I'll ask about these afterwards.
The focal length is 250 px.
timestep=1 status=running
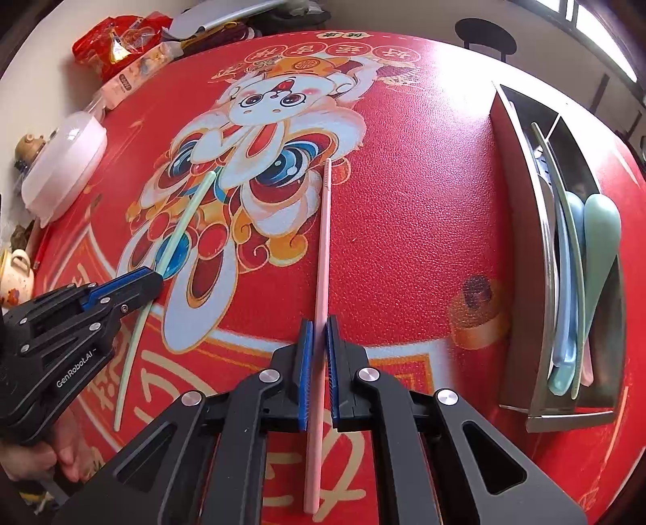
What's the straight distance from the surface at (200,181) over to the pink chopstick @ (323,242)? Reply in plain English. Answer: Taking depth into account, the surface at (200,181) and the pink chopstick @ (323,242) are 12.7 cm apart.
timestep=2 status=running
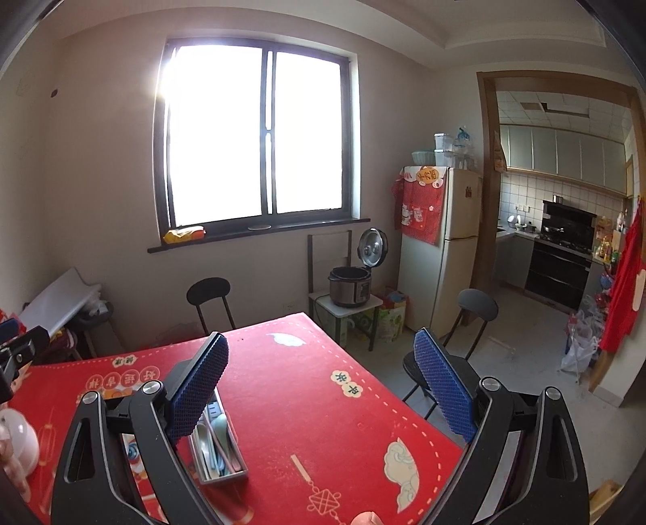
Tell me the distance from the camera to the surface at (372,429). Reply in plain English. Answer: The distance between the camera and the surface at (372,429) comes out to 46.1 cm.
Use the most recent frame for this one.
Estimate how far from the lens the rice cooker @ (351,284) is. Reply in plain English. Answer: From where the picture was taken, the rice cooker @ (351,284) is about 153.6 cm away.
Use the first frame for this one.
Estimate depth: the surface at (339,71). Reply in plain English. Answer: Looking through the camera, the surface at (339,71) is about 23.5 cm away.
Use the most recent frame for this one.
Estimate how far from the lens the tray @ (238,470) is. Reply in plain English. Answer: The distance between the camera and the tray @ (238,470) comes out to 34.3 cm.
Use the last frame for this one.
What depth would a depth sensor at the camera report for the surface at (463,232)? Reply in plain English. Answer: The depth of the surface at (463,232) is 162.8 cm.
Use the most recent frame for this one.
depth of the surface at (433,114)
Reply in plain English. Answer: In camera coordinates, the surface at (433,114) has a depth of 188.2 cm.
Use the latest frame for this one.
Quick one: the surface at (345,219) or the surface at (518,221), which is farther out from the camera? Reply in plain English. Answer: Comparing how far the surface at (518,221) and the surface at (345,219) are from the camera, the farther is the surface at (518,221).
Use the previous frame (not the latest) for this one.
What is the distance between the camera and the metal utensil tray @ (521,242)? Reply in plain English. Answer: The metal utensil tray @ (521,242) sits 11.8 cm from the camera.
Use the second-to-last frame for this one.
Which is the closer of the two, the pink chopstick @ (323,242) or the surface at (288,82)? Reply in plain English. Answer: Of the pink chopstick @ (323,242) and the surface at (288,82), the camera is closer to the pink chopstick @ (323,242).
